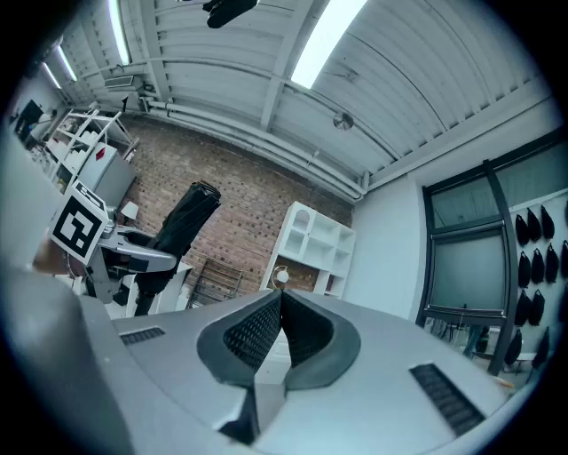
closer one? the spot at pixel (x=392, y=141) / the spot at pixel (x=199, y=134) the spot at pixel (x=392, y=141)
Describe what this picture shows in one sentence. A tilted fisheye view over a pale gripper with dark textured fingers shows a room with a brick wall, white shelving, a ribbed ceiling with strip lights, a dark-framed window and, on the left, a black-and-white square marker beside a grey device and a long black object.
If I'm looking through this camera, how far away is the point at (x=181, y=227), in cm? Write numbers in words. twenty centimetres
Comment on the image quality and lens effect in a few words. Strong fisheye distortion, dark corners, slightly soft
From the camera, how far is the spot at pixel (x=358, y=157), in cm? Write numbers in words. one hundred sixty-seven centimetres
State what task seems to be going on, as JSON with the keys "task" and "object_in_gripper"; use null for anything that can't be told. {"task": null, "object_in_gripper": null}
